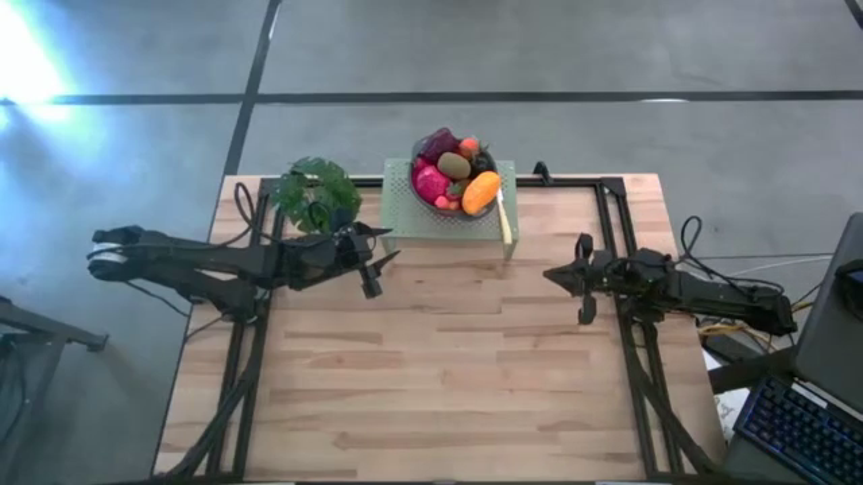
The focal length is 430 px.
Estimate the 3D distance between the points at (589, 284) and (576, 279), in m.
0.032
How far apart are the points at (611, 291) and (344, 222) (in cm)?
55.0
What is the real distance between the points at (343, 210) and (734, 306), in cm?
79.7
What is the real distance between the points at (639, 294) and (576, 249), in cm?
16.0
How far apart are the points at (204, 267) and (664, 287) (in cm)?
84.2
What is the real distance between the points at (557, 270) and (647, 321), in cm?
24.4
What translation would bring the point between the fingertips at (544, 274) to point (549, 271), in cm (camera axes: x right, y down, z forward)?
1.0, -0.6, -0.6
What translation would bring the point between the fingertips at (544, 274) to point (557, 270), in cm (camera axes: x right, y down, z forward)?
2.6, -0.9, -0.8
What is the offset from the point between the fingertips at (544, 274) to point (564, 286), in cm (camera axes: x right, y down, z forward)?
4.1, 2.5, -0.4
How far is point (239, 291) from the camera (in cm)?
89.6
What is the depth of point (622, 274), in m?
0.862
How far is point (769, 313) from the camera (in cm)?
84.4
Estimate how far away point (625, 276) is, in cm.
85.9
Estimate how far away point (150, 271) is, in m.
0.754
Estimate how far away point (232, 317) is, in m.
0.923
